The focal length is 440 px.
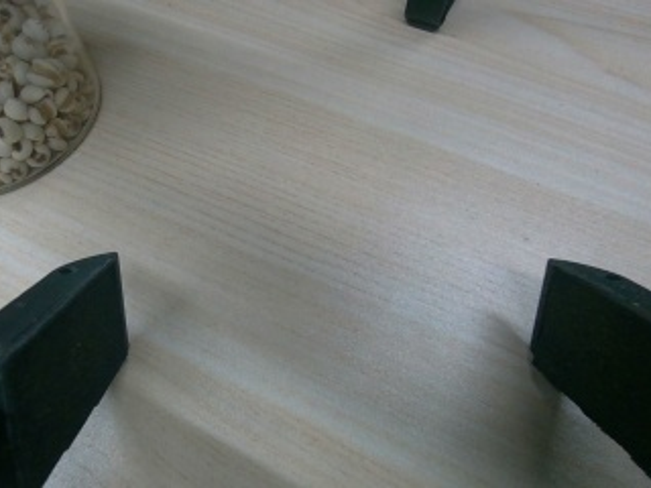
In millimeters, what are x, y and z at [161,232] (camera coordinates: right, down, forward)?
(-41, -3, 108)

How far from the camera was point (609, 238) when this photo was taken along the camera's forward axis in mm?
118

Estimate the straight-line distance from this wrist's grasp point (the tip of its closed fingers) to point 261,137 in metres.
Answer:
0.042

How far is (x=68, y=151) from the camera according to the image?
0.380 feet

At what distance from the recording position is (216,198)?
0.114 meters

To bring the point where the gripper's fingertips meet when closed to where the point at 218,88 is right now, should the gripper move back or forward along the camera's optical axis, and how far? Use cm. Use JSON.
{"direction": "forward", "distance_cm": 2.0}

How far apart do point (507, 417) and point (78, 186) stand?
117mm

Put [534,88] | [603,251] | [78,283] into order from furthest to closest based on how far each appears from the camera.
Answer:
[534,88] → [603,251] → [78,283]

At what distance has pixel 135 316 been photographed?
9.8 cm

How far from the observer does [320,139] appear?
0.126 metres

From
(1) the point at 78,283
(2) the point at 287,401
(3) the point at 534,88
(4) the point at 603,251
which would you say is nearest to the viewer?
(1) the point at 78,283

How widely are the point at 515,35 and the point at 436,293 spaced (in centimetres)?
10.0

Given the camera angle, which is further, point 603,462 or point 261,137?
point 261,137

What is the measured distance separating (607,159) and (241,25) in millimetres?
119

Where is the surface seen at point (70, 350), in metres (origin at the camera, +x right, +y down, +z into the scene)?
(-0.037, 0.016, 0.061)

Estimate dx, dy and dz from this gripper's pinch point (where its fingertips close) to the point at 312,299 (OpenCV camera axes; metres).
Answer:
(-0.002, 0.007, -0.009)

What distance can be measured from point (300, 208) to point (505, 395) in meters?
0.064

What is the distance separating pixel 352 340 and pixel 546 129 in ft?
0.284

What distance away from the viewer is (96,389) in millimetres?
70

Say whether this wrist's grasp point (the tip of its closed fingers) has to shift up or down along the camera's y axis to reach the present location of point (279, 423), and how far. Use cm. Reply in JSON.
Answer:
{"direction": "down", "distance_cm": 3.1}

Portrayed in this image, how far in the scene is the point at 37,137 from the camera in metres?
0.106

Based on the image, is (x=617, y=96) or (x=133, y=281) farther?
(x=617, y=96)

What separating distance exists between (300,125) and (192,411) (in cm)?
8.2

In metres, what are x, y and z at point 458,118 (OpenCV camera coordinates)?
(0.039, -0.037, 0.133)

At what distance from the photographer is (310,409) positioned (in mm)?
92

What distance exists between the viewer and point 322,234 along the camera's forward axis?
4.40 inches
